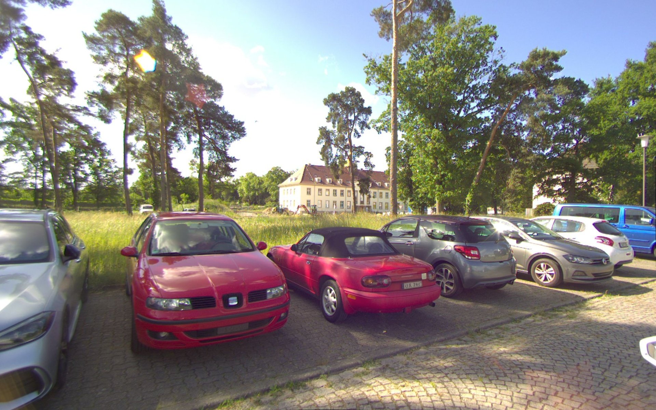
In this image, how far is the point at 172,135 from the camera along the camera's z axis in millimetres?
46389

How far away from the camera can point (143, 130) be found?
138 feet

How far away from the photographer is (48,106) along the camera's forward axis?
1646 inches

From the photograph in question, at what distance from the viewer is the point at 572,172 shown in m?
42.3

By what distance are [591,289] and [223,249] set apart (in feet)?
23.7

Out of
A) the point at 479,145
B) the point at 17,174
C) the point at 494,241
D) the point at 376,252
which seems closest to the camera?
the point at 376,252

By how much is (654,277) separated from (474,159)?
3579cm

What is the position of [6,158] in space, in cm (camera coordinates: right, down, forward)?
(-6980, -1017, 7246)

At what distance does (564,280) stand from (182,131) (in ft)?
138

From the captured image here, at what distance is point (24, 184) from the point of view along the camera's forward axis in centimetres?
7806

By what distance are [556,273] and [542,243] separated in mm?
679

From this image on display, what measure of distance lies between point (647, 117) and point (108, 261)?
72212 mm

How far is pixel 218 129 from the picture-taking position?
47881 millimetres

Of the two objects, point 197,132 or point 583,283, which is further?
point 197,132

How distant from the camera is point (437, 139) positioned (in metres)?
44.8

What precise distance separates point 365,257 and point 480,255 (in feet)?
8.89

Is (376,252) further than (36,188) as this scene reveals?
No

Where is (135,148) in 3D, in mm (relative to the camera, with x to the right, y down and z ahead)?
(-28191, -8211, 48586)

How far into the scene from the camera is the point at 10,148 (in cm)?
7712

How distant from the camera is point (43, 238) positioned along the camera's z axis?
12.1ft

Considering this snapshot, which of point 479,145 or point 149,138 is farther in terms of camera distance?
point 149,138

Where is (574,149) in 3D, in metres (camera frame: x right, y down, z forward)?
(34.25, -7.76, 47.15)

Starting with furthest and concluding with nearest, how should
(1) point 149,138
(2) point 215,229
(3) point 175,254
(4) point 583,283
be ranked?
(1) point 149,138 > (4) point 583,283 > (2) point 215,229 > (3) point 175,254
